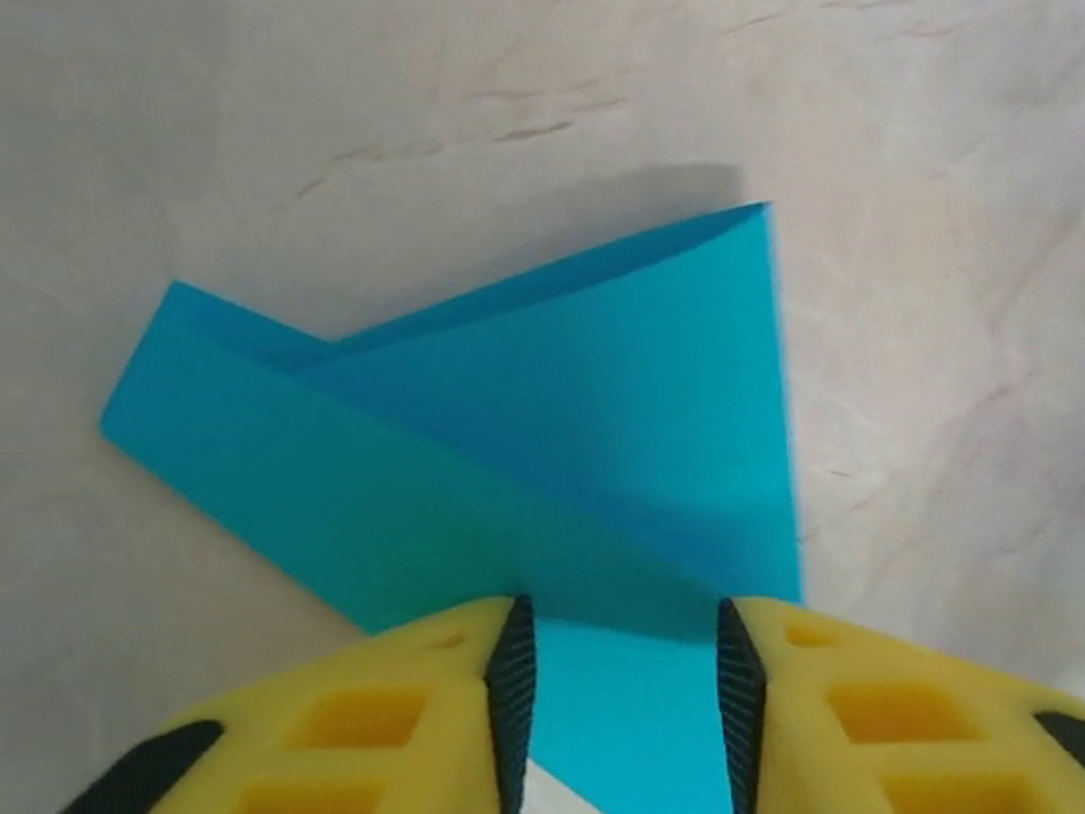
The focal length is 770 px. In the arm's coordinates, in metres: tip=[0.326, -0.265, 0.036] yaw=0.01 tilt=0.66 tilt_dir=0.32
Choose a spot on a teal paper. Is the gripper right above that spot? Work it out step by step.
Teal paper: pixel (561, 435)
Where the gripper would land: (579, 599)
Gap right in the image ≈ -0.001 m
Gap up in the image ≈ 0.022 m
Image right, in the arm's axes = (cos(yaw), sin(yaw)) = (cos(0.01), sin(0.01)) = (1.000, 0.010)
Image up, in the arm's axes = (-sin(yaw), cos(yaw)) = (-0.010, 1.000)
Move = gap right × image right + gap up × image up = -0.001 × (1.000, 0.010) + 0.022 × (-0.010, 1.000) = (-0.001, 0.022) m
Goal = tip + move = (0.326, -0.265) + (-0.001, 0.022) = (0.325, -0.243) m
Distance to move = √((-0.001)² + 0.022²) = 0.022 m
Lined up (within 0.02 m)? 0.022 ≥ 0.02, so no
